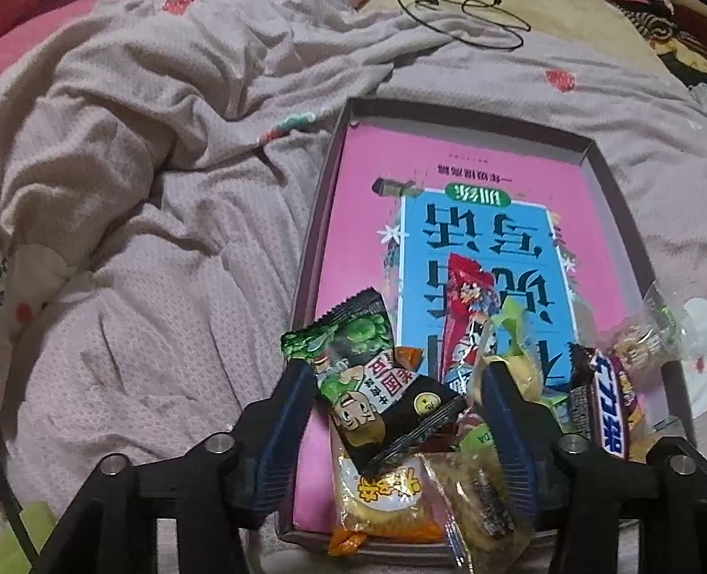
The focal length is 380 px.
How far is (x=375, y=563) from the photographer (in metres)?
0.155

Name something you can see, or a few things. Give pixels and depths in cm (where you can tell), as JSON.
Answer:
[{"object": "black cable", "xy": [458, 12]}, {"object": "green pea packet", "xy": [372, 373], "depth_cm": 15.2}, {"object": "clear candy bag", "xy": [645, 336]}, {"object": "shallow box", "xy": [471, 118], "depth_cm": 29.2}, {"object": "rumpled lilac quilt", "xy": [160, 143], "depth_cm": 25.8}]

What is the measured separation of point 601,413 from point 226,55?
38.4 centimetres

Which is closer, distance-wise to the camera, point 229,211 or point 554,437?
point 554,437

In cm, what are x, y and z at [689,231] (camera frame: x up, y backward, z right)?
(5.0, -25.9, 31.6)

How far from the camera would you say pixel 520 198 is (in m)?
0.273

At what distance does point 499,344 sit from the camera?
0.518 feet

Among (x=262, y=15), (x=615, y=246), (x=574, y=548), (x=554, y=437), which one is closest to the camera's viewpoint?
(x=574, y=548)

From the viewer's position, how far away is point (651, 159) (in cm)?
32.4

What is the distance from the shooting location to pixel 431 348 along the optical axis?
20.9 centimetres

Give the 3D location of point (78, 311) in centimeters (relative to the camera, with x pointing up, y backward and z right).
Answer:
(-1.9, -21.4, -19.0)

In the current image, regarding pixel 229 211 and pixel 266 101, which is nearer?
pixel 229 211

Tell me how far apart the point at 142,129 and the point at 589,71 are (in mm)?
597

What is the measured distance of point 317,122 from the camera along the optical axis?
0.923ft

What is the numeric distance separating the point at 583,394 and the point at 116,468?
177 mm

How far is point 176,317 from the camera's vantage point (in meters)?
0.211

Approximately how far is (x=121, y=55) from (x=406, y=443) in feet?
1.094

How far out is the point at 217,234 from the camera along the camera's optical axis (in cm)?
25.0
